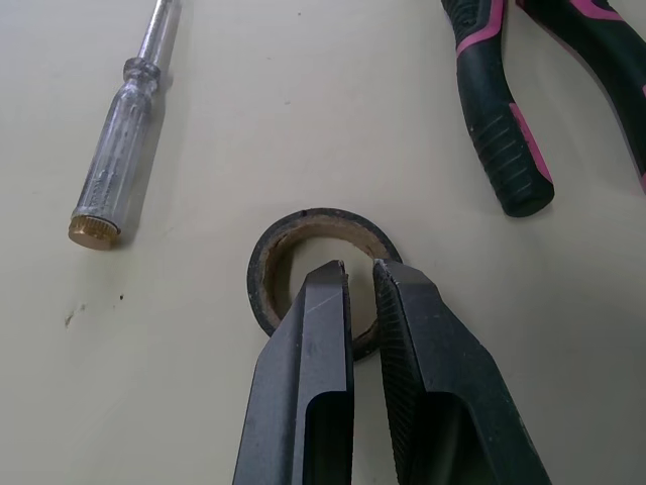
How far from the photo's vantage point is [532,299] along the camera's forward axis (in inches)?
4.18

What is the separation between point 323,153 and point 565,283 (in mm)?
80

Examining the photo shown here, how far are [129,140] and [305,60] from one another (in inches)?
2.66

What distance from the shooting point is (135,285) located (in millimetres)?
116

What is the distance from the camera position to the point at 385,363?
0.084m

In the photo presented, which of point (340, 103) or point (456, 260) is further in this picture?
point (340, 103)

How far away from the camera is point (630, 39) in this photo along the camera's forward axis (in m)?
0.122

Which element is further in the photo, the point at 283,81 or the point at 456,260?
the point at 283,81

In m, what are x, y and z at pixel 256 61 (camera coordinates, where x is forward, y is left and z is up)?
(0.146, 0.025, 0.066)

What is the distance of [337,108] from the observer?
0.135 m

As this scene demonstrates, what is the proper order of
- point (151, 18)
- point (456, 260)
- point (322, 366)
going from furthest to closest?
point (151, 18), point (456, 260), point (322, 366)

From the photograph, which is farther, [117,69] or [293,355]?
[117,69]

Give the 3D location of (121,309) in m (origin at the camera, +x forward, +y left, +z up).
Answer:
(0.114, 0.058, -0.020)

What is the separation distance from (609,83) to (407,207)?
0.078 m

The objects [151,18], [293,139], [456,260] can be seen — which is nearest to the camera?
[456,260]

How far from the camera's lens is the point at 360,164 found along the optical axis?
0.409 ft

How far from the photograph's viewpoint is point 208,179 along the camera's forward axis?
12.8cm

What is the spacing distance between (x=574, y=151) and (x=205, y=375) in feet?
0.416

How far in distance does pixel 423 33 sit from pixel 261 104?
6.5 centimetres

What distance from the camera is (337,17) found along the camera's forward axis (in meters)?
0.151

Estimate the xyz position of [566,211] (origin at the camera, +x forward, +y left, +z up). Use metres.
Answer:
(0.114, -0.071, 0.009)

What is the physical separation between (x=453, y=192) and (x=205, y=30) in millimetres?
114

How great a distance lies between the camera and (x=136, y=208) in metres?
0.125
